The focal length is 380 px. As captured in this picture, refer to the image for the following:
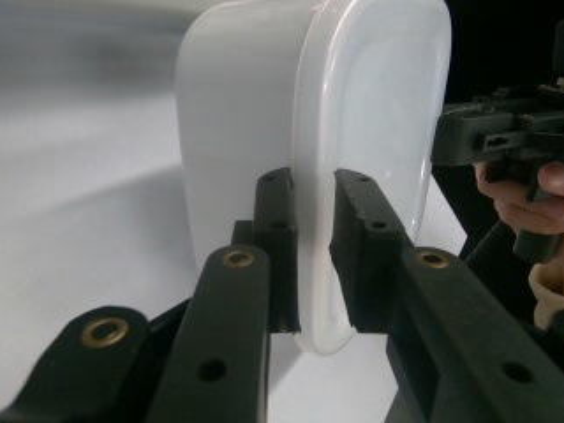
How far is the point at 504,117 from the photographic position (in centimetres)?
18.1

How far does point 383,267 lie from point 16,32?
185 millimetres

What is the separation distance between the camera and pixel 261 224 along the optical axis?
0.272 feet

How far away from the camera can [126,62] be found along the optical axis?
0.671 ft

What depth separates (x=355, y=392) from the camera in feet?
0.77

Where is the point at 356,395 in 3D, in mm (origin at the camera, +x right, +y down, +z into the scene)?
(46, 114, 235)

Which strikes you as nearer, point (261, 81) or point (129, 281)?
point (261, 81)

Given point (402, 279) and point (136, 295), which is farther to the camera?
point (136, 295)

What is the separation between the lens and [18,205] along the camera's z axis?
0.14 meters

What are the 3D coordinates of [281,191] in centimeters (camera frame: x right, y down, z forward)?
(0.0, -0.5, 10.0)

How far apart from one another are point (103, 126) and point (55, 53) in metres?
0.04

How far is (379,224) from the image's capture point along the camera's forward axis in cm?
8.3

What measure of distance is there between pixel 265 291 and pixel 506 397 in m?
0.04

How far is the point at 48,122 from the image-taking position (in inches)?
6.41

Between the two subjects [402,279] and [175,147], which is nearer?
[402,279]

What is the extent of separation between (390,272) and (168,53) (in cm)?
20.5

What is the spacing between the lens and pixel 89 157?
170mm
